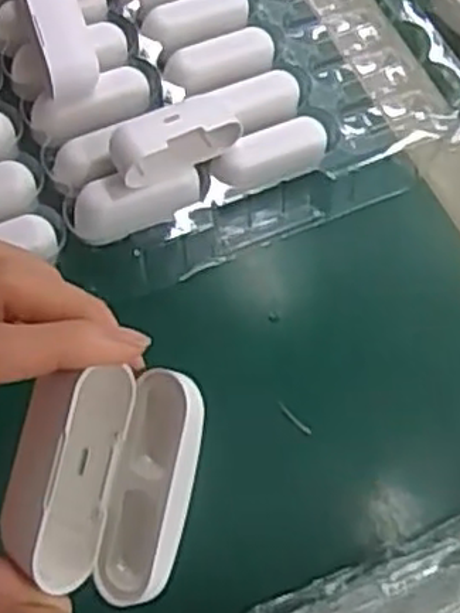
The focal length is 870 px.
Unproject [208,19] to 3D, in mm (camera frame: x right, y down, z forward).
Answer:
(-11, -157, 455)

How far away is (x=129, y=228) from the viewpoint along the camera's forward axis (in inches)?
16.52

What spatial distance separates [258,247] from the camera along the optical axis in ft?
1.455

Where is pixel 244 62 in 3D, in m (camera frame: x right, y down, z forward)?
(0.008, -0.130, 0.450)

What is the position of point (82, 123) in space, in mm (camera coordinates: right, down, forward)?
(-75, -93, 428)

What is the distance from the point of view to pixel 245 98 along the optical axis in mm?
438

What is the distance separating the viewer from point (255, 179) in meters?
0.429

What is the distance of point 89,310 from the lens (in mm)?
267

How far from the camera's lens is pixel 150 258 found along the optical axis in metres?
0.420

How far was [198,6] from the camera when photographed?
456 millimetres

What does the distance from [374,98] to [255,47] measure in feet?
0.249

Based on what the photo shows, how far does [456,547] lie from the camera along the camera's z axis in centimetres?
32.3

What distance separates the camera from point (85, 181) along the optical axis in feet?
1.365
